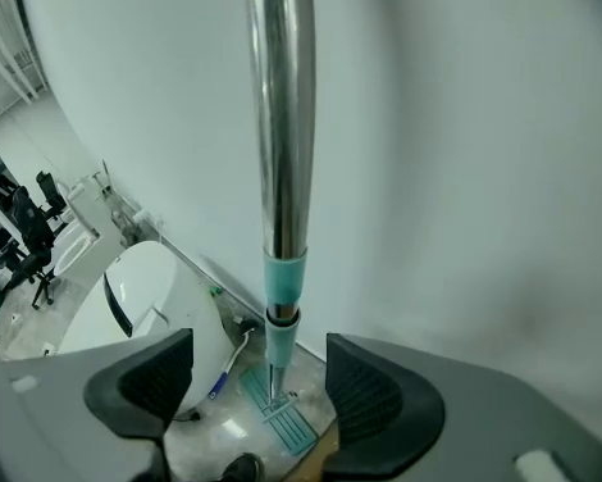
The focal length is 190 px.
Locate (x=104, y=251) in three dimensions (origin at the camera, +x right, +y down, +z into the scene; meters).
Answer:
(-1.219, 0.080, 0.830)

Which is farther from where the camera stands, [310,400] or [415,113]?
[310,400]

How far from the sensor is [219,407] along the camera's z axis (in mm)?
571

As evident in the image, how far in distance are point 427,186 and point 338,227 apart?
9.8 cm

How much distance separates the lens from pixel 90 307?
0.381 metres

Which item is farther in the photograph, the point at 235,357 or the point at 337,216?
the point at 235,357

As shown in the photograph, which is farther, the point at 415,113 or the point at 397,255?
the point at 397,255

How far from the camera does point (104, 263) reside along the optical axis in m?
0.848

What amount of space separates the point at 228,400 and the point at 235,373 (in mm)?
111

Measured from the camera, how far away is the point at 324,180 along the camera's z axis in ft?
0.599

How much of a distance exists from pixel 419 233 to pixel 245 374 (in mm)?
765

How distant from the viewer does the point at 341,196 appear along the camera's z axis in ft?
0.608

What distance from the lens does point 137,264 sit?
16.39 inches

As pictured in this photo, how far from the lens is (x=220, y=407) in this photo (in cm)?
57.2

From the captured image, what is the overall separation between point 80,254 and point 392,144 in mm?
1495

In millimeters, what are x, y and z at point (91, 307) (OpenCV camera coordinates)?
(-657, 226, 382)

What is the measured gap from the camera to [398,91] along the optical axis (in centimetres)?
10.3

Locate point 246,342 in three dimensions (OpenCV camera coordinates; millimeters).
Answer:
(-203, 409, 697)

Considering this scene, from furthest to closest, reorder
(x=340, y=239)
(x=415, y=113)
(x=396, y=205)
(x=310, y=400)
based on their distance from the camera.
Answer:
(x=310, y=400) → (x=340, y=239) → (x=396, y=205) → (x=415, y=113)

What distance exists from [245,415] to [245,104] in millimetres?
891

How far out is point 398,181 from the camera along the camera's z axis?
0.147 m

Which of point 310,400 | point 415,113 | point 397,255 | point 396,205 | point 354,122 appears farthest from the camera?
point 310,400
